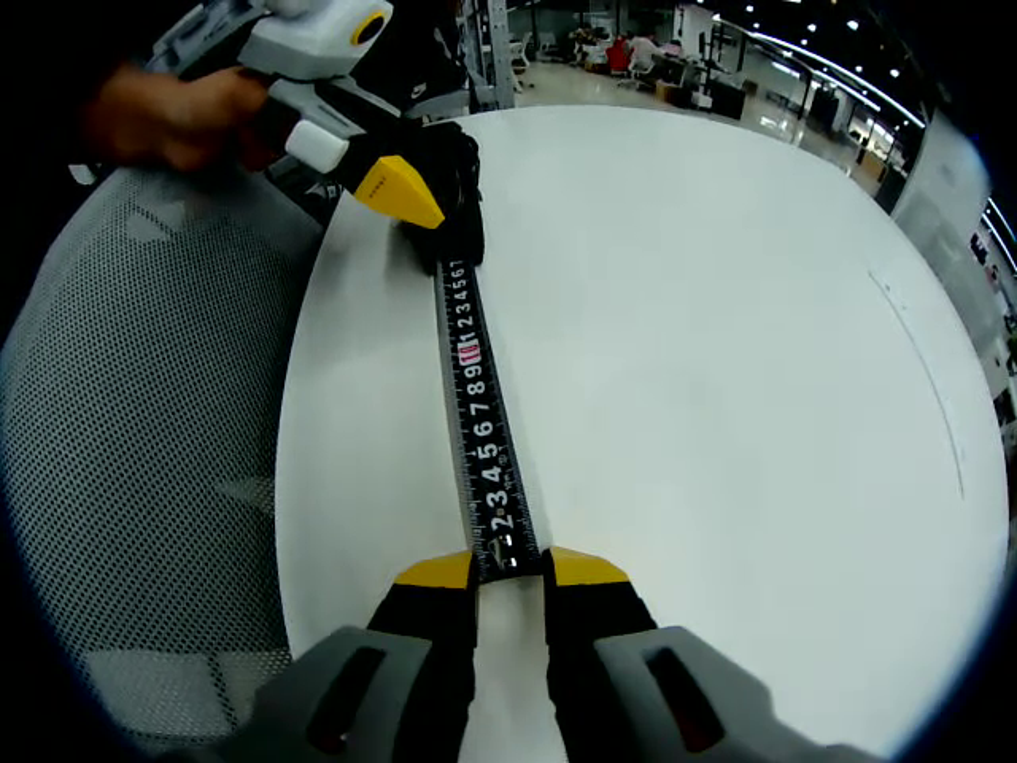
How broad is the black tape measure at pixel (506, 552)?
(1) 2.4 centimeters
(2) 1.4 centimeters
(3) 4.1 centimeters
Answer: (1) 2.4 centimeters
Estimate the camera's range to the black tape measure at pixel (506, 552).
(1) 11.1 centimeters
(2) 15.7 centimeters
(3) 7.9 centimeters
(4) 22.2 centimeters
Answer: (1) 11.1 centimeters
